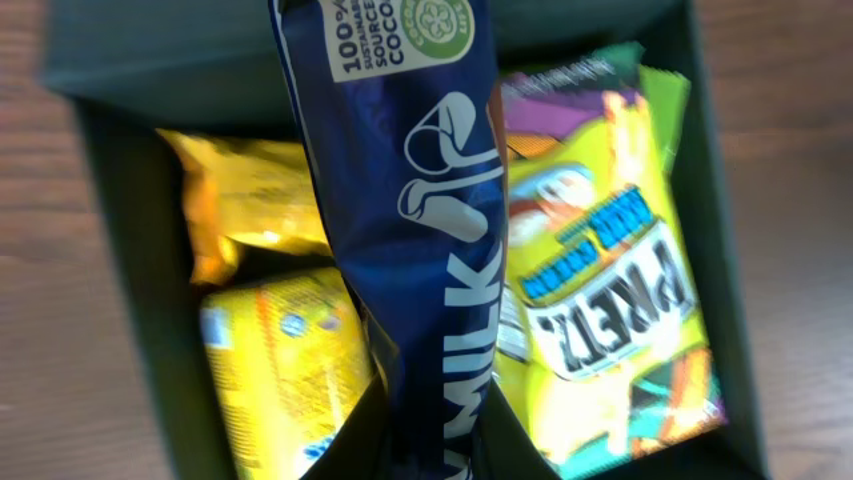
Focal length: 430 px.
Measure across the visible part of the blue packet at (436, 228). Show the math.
Physical size ≈ 2.6 cm
Edges: (330, 244), (505, 219)
Size in pixels = sqrt((505 - 330)^2 + (244 - 219)^2) = 177 px
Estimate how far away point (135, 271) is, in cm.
13.8
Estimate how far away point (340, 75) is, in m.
0.06
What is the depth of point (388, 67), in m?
0.06
